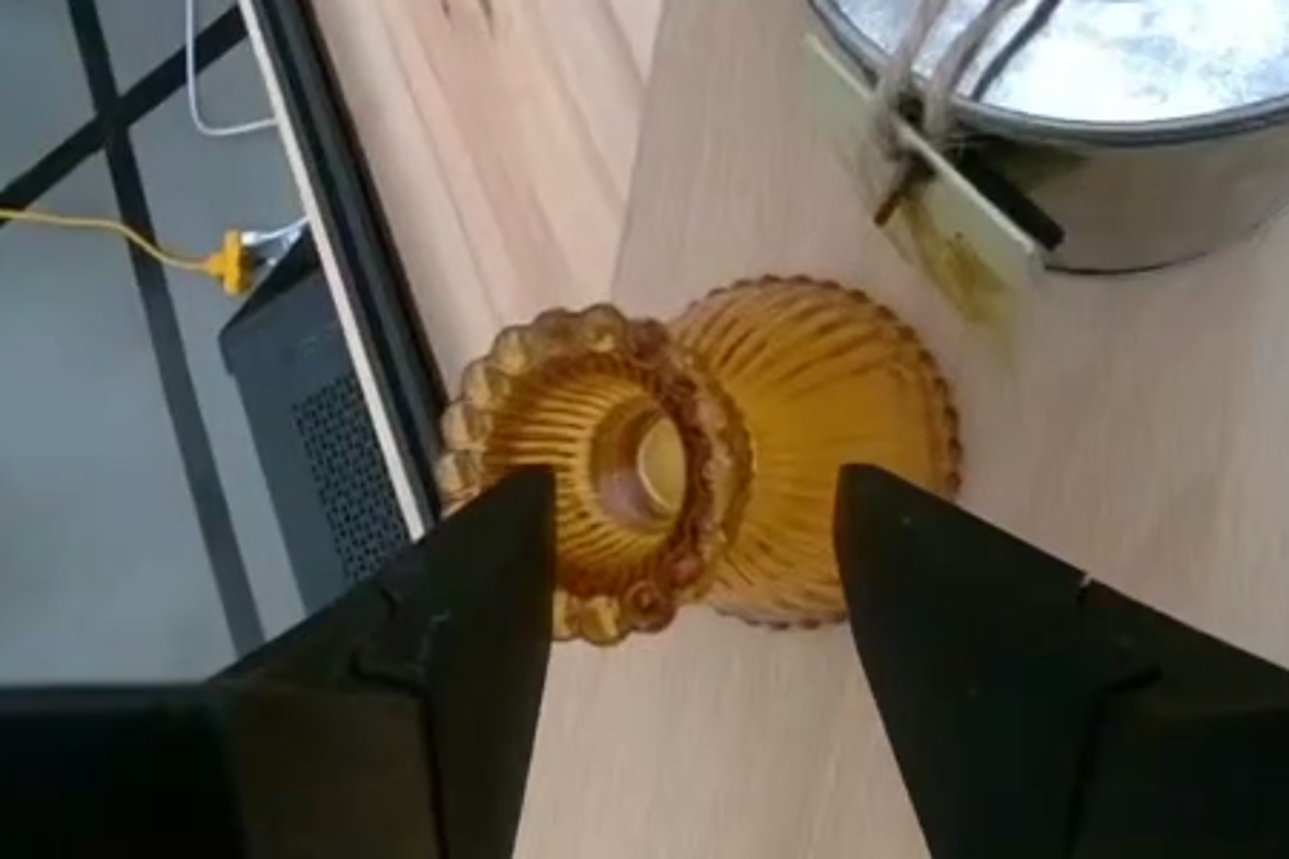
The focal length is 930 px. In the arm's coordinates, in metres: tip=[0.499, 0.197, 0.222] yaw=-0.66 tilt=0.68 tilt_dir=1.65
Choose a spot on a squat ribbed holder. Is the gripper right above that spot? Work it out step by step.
Squat ribbed holder: at (703, 456)
Where the gripper would land: (703, 514)
Error right in the picture ≈ 0.001 m
Error up in the picture ≈ 0.007 m
Picture right, in the arm's axes = (cos(yaw), sin(yaw)) = (cos(-0.66), sin(-0.66)) = (0.790, -0.613)
Picture up, in the arm's axes = (-sin(yaw), cos(yaw)) = (0.613, 0.790)
Move = error right × picture right + error up × picture up = 0.001 × (0.790, -0.613) + 0.007 × (0.613, 0.790) = (0.005, 0.005) m
New position = tip + move = (0.499, 0.197) + (0.005, 0.005) = (0.504, 0.202) m
Length of the move = √(0.005² + 0.005²) = 0.007 m
Lined up (within 0.02 m)? 0.007 < 0.02, so yes
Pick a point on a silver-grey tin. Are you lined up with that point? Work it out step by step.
Silver-grey tin: at (1098, 1)
Where the gripper would land: (703, 514)
Error right in the picture ≈ 0.046 m
Error up in the picture ≈ 0.051 m
Picture right, in the arm's axes = (cos(yaw), sin(yaw)) = (cos(-0.66), sin(-0.66)) = (0.790, -0.613)
Picture up, in the arm's axes = (-sin(yaw), cos(yaw)) = (0.613, 0.790)
Move = error right × picture right + error up × picture up = 0.046 × (0.790, -0.613) + 0.051 × (0.613, 0.790) = (0.068, 0.012) m
New position = tip + move = (0.499, 0.197) + (0.068, 0.012) = (0.567, 0.209) m
Length of the move = √(0.068² + 0.012²) = 0.069 m
Lined up (within 0.02 m)? 0.069 ≥ 0.02, so no
